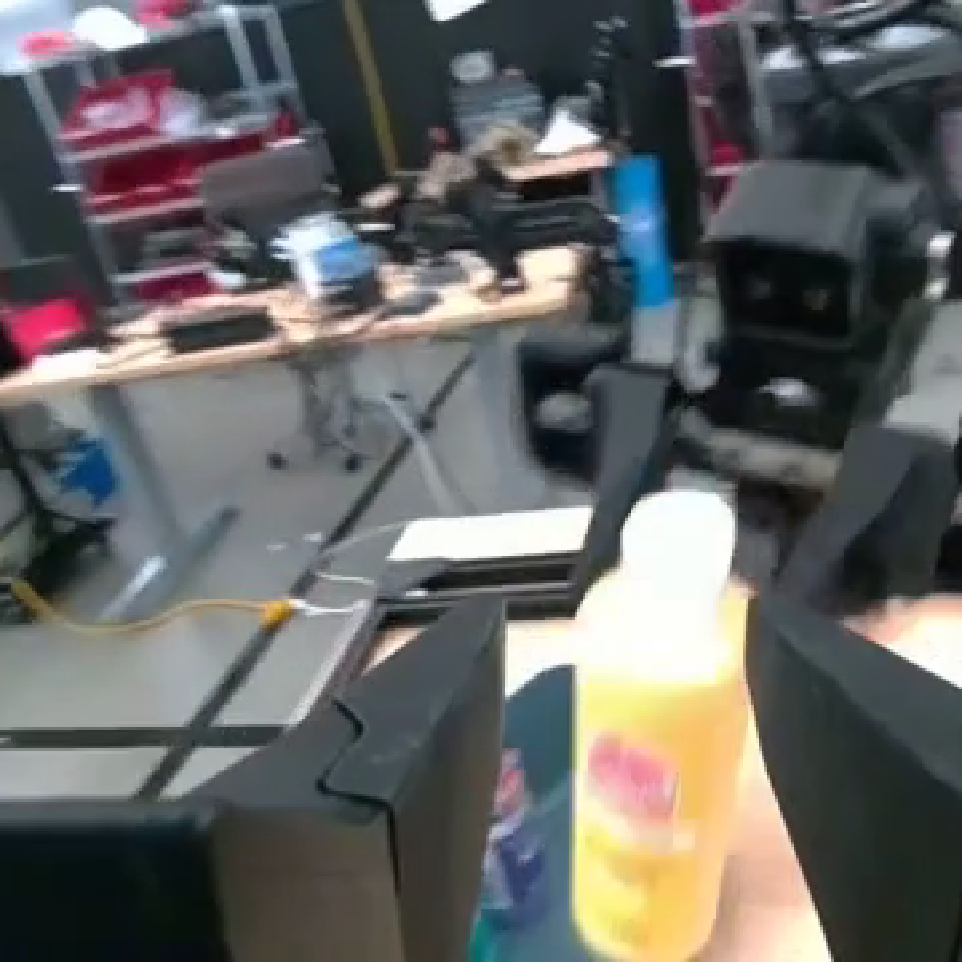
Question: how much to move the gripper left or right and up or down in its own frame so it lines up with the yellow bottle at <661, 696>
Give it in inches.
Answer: Go 0.7 in to the right and 2.7 in down.

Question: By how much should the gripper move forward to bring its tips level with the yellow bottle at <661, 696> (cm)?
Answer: About 9.0 cm.

